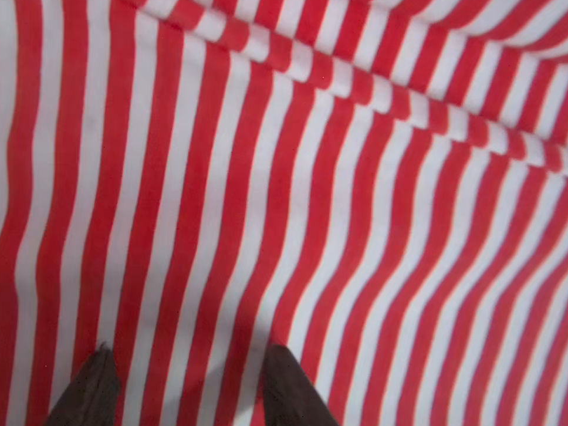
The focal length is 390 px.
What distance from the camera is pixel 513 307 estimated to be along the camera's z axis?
0.122 metres

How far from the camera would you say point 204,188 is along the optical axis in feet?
0.284

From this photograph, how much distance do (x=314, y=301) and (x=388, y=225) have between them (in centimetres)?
2.4

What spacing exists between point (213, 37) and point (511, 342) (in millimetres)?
106

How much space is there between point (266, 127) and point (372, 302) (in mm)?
50

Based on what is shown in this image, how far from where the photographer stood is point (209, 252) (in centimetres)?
9.1

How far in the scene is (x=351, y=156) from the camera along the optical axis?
9.5cm

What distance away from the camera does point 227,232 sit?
3.59 inches

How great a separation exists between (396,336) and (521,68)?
0.215 feet

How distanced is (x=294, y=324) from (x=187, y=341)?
0.026 meters

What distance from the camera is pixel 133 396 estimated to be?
0.097 metres

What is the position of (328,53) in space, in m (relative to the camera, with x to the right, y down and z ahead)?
(0.009, -0.032, 0.087)

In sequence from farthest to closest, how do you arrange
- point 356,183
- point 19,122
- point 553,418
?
point 553,418 > point 356,183 > point 19,122

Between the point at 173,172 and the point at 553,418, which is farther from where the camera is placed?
the point at 553,418

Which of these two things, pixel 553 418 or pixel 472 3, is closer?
pixel 472 3

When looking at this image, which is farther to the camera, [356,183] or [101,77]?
[356,183]

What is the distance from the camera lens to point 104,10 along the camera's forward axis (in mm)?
69

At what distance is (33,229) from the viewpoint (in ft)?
0.256

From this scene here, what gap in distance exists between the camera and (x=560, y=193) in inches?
4.45

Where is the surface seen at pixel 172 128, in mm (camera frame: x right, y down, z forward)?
(-24, -17, 80)

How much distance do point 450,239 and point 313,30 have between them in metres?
0.058

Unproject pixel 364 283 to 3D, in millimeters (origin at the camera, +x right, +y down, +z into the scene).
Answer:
(18, 15, 107)

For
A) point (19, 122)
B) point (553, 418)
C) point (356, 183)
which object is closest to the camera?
point (19, 122)
